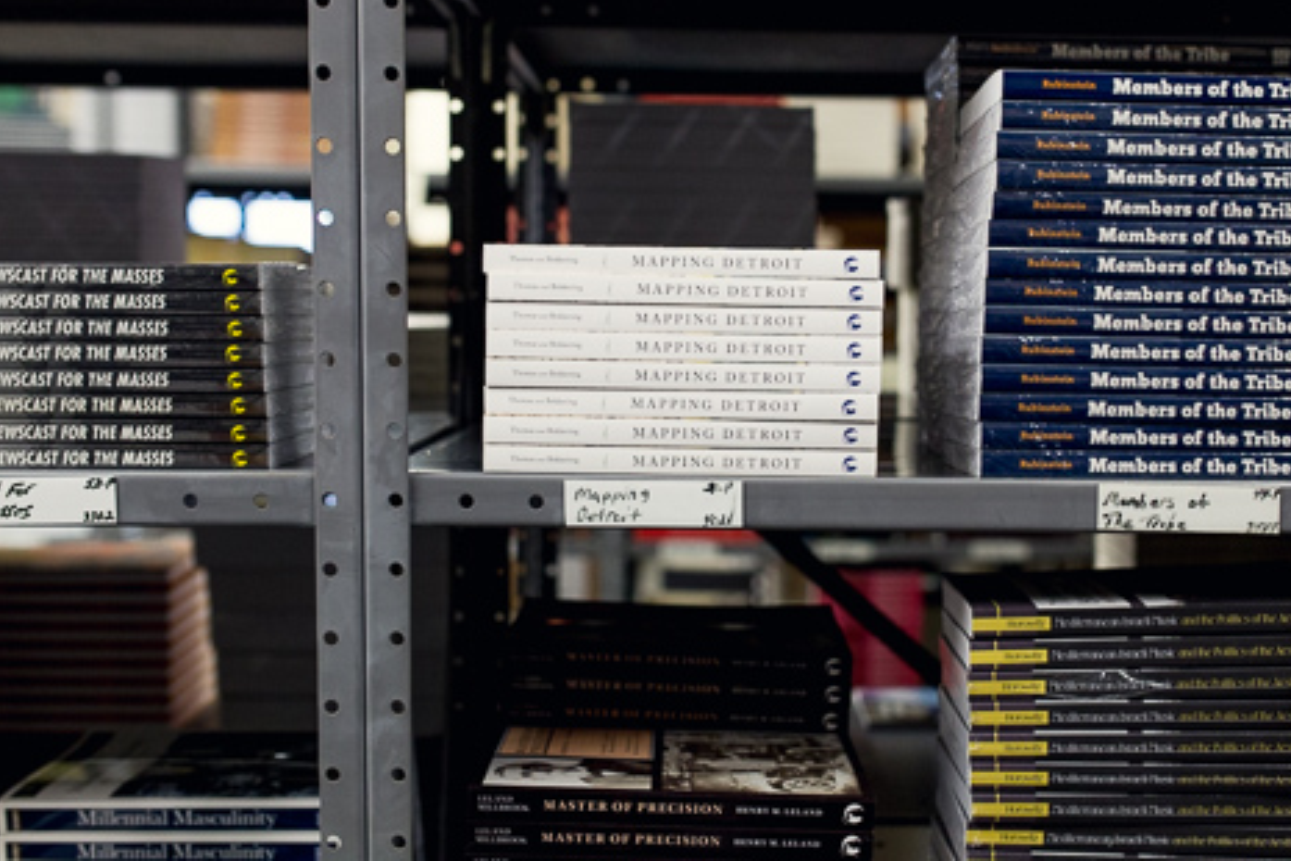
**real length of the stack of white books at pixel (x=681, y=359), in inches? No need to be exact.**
9

